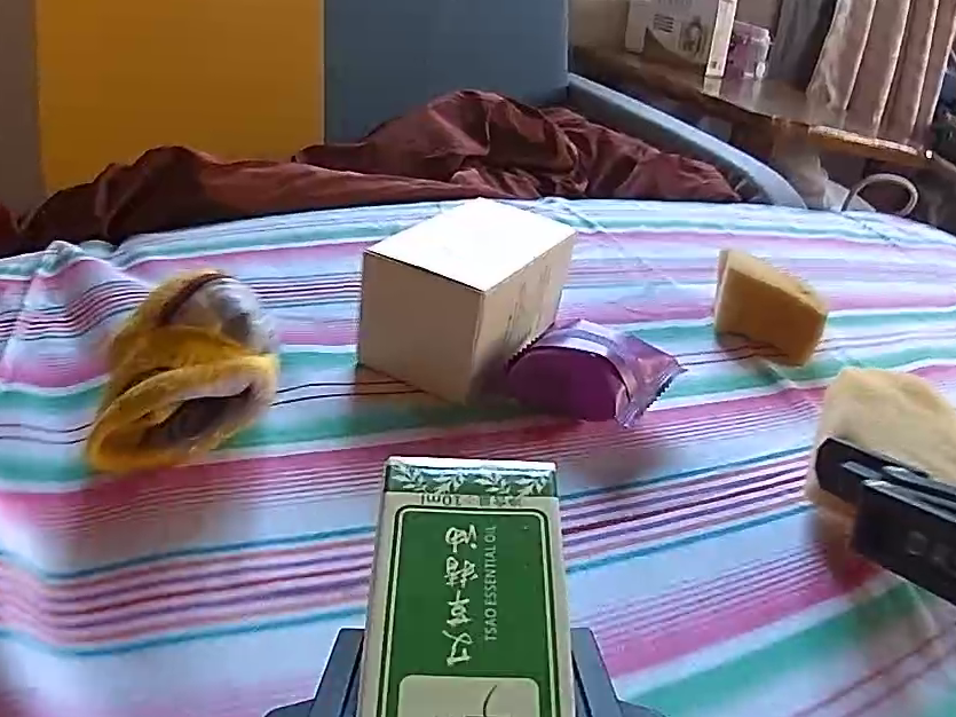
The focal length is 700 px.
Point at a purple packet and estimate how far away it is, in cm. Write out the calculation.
Position in the image: (583, 371)
Endpoints: (517, 355), (662, 391)
Span in pixels = sqrt((662 - 517)^2 + (391 - 355)^2) = 149 px
Physical span ≈ 5.5 cm
Depth = focal length * physical span / span in pixels = 700 * 5.5 / 149 = 25.8 cm
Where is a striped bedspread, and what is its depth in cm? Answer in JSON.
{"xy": [49, 635], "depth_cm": 16.1}
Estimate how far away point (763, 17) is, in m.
1.311
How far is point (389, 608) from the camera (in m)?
0.103
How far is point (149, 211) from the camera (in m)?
0.386
